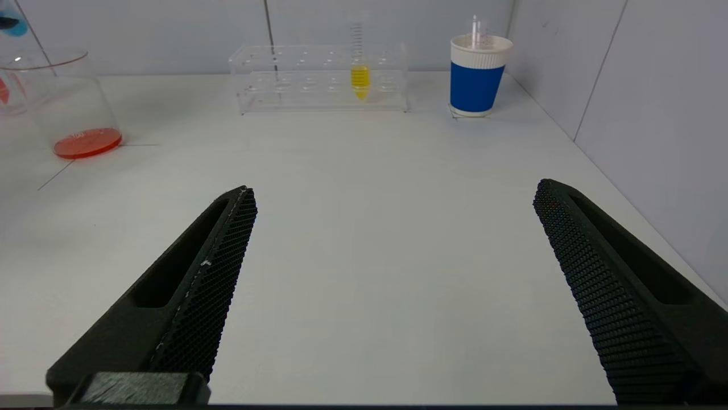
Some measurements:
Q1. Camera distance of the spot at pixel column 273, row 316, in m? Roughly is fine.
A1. Close to 0.25 m.

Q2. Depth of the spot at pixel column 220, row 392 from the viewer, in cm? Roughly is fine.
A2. Around 21 cm.

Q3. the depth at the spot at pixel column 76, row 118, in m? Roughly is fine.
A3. About 0.40 m from the camera.

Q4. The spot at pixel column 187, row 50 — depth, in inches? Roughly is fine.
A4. The camera is 25 in from the spot at pixel column 187, row 50.

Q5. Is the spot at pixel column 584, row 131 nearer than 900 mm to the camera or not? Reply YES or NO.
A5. YES.

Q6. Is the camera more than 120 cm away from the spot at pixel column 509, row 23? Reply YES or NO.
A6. NO.

